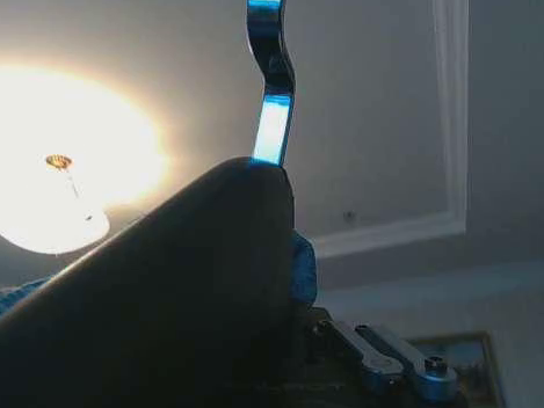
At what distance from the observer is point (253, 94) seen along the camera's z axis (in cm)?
273.9

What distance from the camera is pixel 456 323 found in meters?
5.14

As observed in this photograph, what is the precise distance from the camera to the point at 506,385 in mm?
4747

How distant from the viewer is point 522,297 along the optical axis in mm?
5060

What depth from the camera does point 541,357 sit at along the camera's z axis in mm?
4771

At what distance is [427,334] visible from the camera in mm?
5176

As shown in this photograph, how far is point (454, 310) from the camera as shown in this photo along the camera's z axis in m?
5.21

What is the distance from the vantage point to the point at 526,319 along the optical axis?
16.265ft

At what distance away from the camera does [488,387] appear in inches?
188.51
